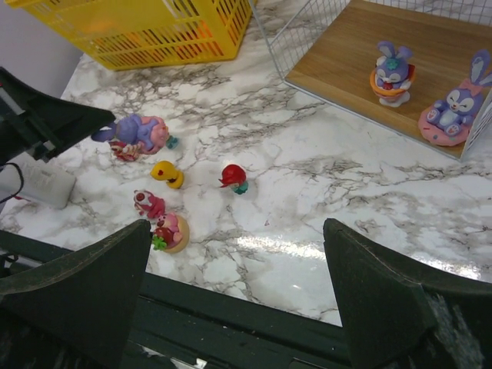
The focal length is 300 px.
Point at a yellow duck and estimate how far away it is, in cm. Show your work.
Position in the image: (163, 171)
Endpoints: (154, 166), (182, 182)
Size in the image = √((182 − 154)² + (182 − 166)²) = 32 px
Physical size ≈ 5.5 cm
Distance = focal length × physical size ÷ size in the image = 300 × 5.5 ÷ 32 = 51.6 cm
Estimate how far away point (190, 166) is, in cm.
53.7
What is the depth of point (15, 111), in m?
0.31
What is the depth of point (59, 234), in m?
0.61
